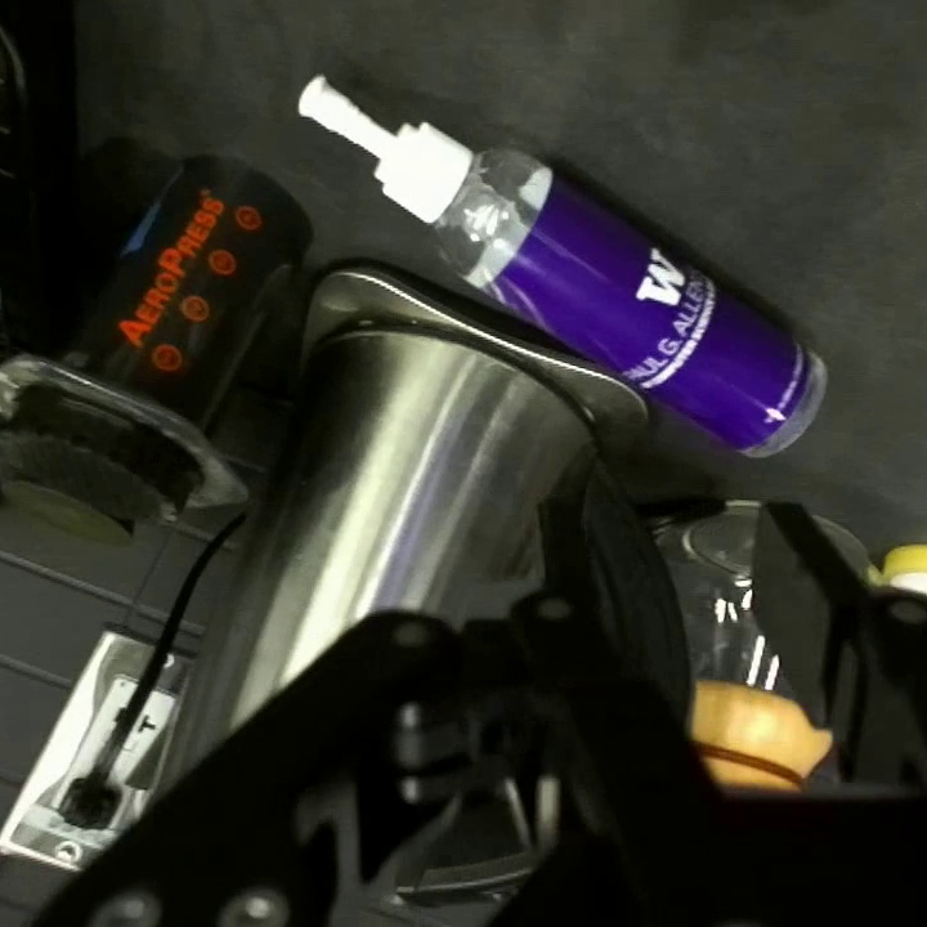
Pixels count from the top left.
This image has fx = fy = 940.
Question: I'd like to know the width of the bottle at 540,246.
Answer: Approximately 4.5 centimeters.

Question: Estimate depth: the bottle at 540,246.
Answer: Roughly 30.2 centimeters.

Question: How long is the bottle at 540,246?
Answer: close to 21.5 centimeters

